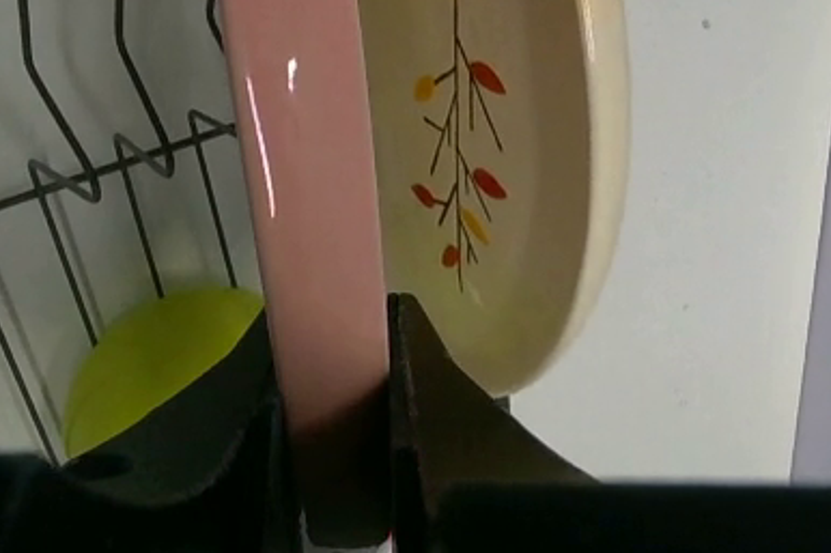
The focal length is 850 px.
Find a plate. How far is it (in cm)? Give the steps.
Position in the image: (274, 7)
Edges: (237, 120), (367, 104)
Size in the image = √((367 − 237)² + (120 − 104)²) = 131 px
Real size ≈ 1.5 cm
Distance from the camera = focal length × real size ÷ size in the image = 850 × 1.5 ÷ 131 = 9.7 cm
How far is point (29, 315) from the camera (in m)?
0.334
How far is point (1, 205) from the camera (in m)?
0.315
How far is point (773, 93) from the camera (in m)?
0.544
